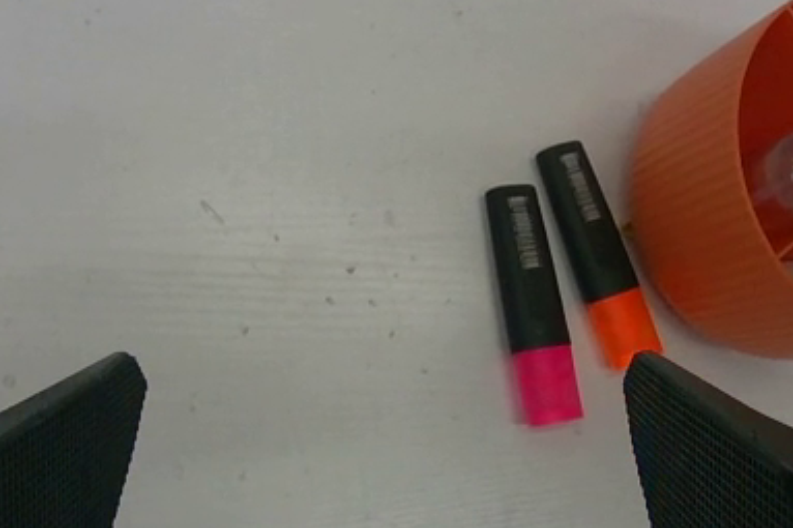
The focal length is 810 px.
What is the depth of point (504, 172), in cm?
36.7
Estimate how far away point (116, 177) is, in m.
0.314
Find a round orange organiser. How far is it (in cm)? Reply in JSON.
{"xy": [711, 230], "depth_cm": 31.1}
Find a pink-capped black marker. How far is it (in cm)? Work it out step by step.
Position in the image: (533, 301)
Endpoints: (510, 187), (552, 425)
Size in the image = √((552 − 510)² + (425 − 187)²) = 242 px
True size ≈ 10.4 cm
Depth = focal length × true size / size in the image = 810 × 10.4 / 242 = 34.8 cm
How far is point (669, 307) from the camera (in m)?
0.382
